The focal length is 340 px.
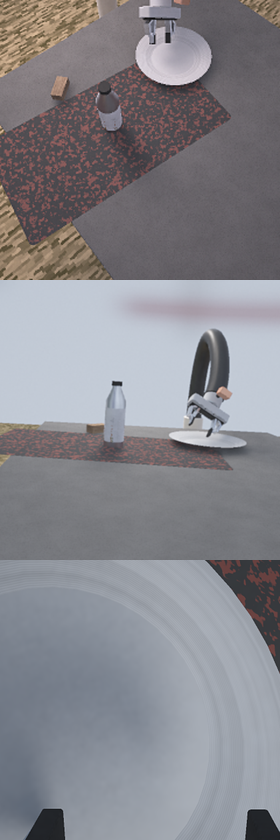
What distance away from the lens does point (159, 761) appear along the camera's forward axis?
0.550ft

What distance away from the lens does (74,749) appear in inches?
5.94

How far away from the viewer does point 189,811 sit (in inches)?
6.58

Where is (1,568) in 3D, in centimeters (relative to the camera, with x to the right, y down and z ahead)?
(-6.2, -5.9, 15.7)

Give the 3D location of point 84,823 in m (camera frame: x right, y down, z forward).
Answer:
(-0.023, 0.052, 0.143)

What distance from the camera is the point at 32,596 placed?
163mm

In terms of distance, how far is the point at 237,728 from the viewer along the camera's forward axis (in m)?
0.19

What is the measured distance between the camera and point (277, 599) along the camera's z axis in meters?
0.26

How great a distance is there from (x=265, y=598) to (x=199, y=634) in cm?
9.3

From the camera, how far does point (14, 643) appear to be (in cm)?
15.3

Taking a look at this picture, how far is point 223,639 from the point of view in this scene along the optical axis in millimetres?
201

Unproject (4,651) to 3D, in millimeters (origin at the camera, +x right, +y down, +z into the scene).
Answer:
(-58, -21, 150)

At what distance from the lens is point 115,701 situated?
0.17m
